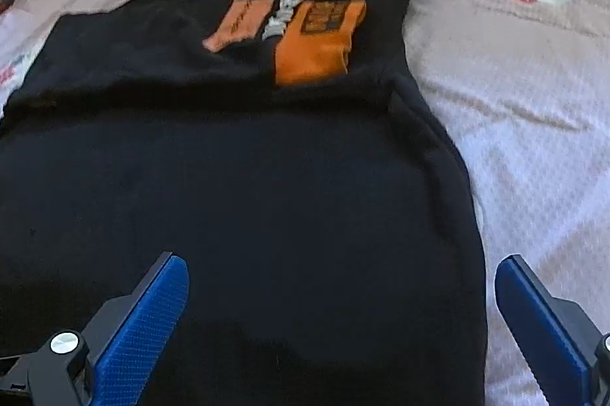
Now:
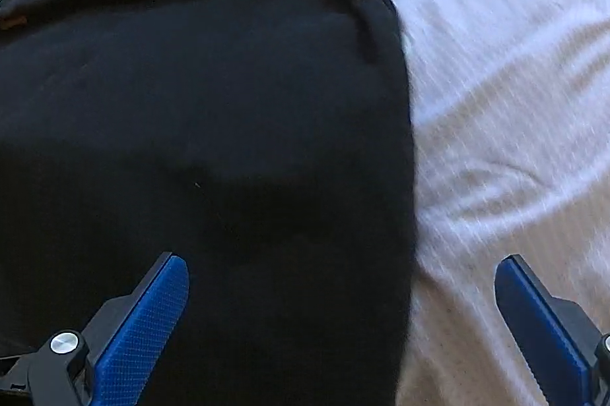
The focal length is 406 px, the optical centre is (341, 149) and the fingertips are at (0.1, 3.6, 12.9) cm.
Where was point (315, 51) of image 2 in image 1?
[387, 216]
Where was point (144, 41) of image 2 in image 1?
[196, 171]
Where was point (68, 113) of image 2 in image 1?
[123, 254]
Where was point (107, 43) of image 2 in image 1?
[154, 166]
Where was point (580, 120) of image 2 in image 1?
out of view
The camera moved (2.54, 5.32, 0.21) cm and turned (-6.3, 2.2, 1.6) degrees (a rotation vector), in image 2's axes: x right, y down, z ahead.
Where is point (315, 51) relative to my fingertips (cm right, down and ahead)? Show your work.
In image 1: (387, 216)
Lens distortion: small
With the camera's turn undone = (387, 216) rotated by (6.3, -2.2, -1.6) degrees = (372, 170)
Disparity in y = 170 - 51 = 119 px
Pixels from centre = 170 - 149 = 21 px
Depth = (focal length · move down - pixels from centre · move ahead) / disparity = (406 · 5.32 - 21 · 0.21) / 119 = (2159.92 - 4.41) / 119 = 2155.51 / 119 = 18.1 cm
Right of the camera = (x - centre x) · depth / focal length = (315 - 341) · 18.1 / 406 = -1.2 cm
Down from the camera = (y - centre y) · depth / focal length = (51 - 149) · 18.1 / 406 = -4.4 cm
From the fingertips = (right, down, depth) - fingertips = (-1.2, -4.4, 18.1) - (0.1, 3.6, 12.9) = (-1.3, -8.0, 5.2) cm
Would closing now pinch that exact spot? no
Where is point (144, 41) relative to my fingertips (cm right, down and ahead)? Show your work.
In image 1: (196, 171)
Lens distortion: too large to triangulate
Depth by eye ≈ 20.5 cm
Right of the camera ≈ -11.2 cm
Down from the camera ≈ -6.2 cm
From the fingertips = (right, down, depth) - fingertips = (-11.2, -6.2, 20.5) - (0.1, 3.6, 12.9) = (-11.3, -9.8, 7.6) cm
Would closing now pinch that exact spot? no
